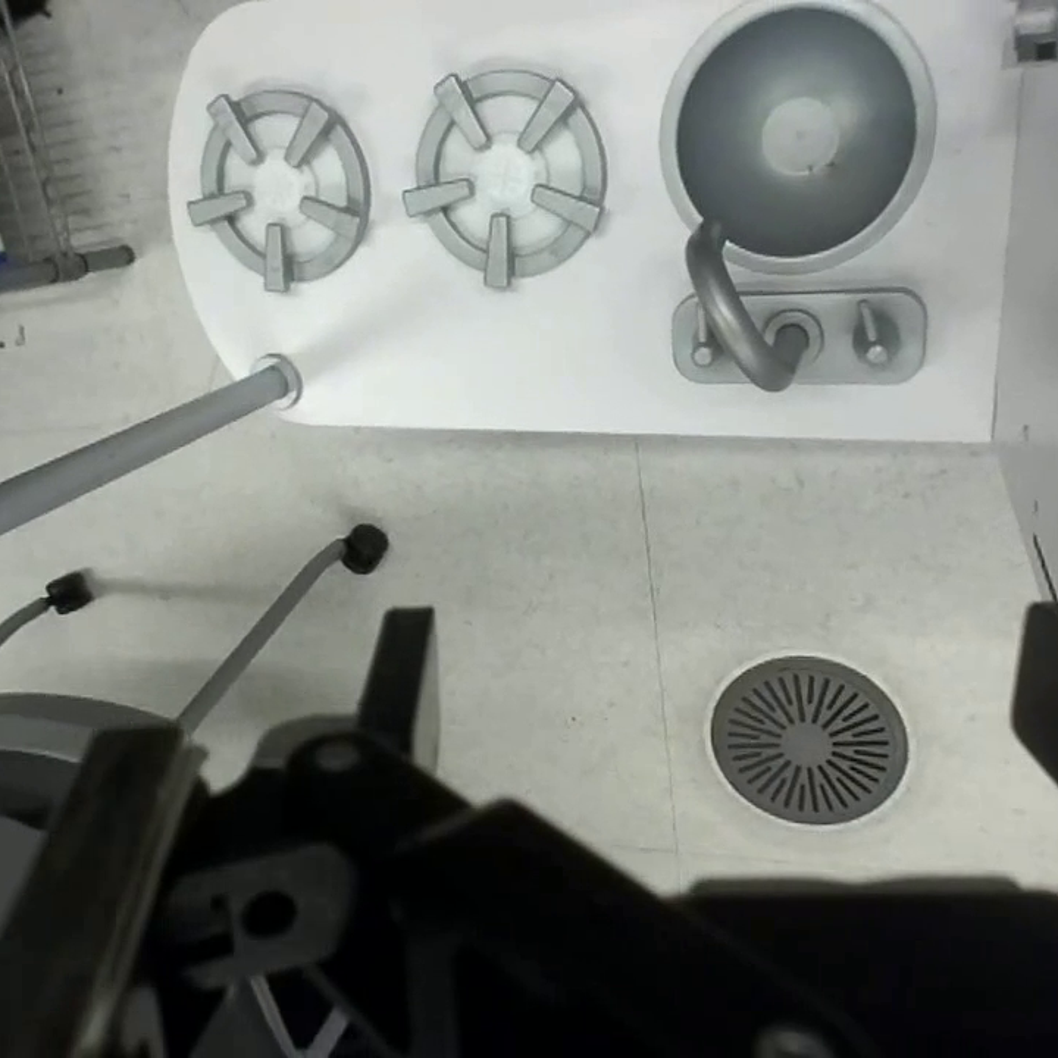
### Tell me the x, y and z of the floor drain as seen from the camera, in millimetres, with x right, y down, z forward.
[329, 256, 1303]

